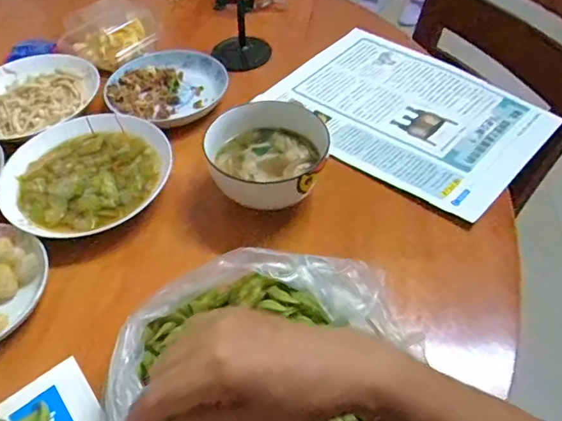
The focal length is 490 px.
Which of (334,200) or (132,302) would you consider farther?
(334,200)

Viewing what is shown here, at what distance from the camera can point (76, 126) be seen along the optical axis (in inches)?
24.97

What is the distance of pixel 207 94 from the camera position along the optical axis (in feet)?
2.312

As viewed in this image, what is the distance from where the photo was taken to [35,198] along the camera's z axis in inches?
21.90

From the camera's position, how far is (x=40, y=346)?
0.480 m

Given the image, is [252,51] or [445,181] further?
[252,51]

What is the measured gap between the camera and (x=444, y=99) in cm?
69.4

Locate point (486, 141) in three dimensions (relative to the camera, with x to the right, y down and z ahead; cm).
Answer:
(25.3, -8.7, 64.5)

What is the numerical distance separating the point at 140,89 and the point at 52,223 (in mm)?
264

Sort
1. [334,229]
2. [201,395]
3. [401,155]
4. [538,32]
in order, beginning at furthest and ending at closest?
[538,32] > [401,155] > [334,229] > [201,395]

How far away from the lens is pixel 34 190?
1.854ft

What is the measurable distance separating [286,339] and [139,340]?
0.549 feet

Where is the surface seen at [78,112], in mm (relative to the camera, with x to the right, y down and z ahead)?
(-289, -140, 673)

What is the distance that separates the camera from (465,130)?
2.143 feet

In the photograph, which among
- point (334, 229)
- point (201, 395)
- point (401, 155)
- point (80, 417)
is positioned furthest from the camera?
point (401, 155)

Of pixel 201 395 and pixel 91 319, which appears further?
pixel 91 319

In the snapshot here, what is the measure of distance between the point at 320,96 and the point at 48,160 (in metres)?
0.384

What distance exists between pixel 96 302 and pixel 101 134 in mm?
235

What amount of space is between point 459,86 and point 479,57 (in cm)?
25.5

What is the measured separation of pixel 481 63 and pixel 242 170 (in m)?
0.584

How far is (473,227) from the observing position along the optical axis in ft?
1.828

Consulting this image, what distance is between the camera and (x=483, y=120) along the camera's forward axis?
667 mm

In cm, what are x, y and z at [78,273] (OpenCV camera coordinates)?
(-22.4, 7.0, 52.8)
